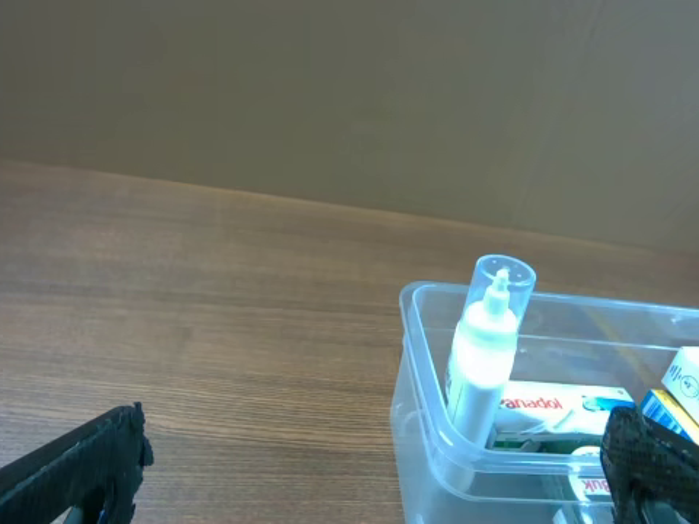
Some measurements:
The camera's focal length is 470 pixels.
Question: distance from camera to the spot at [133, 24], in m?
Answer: 0.510m

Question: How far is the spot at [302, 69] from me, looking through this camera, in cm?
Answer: 53.2cm

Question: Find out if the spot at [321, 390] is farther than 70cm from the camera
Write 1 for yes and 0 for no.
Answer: 0

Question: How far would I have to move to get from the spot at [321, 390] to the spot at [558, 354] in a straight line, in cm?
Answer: 17.3cm

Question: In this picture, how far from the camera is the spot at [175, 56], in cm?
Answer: 52.7cm

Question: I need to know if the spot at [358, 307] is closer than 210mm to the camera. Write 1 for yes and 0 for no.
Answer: 0

